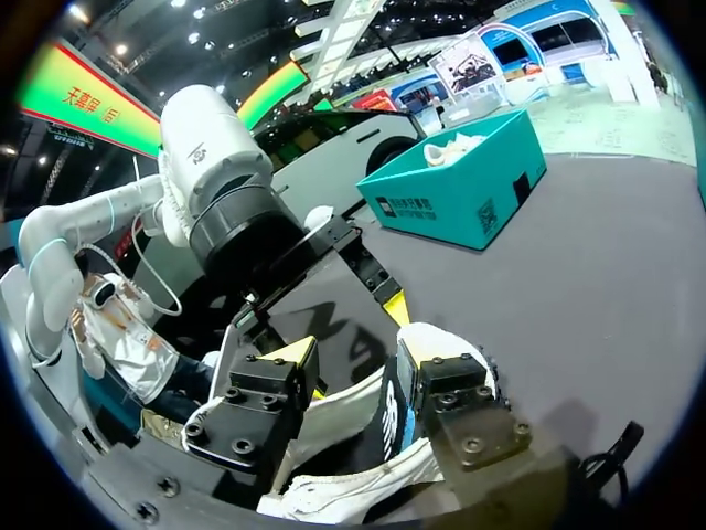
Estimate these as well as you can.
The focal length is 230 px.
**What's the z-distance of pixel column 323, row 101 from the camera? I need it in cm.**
576.2 cm.

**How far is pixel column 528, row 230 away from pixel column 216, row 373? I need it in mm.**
781 mm.

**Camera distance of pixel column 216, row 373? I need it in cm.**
50.4 cm.

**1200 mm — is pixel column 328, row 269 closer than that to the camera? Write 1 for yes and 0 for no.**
1

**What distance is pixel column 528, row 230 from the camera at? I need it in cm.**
28.4 cm.

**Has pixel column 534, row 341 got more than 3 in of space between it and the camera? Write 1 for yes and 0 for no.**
1

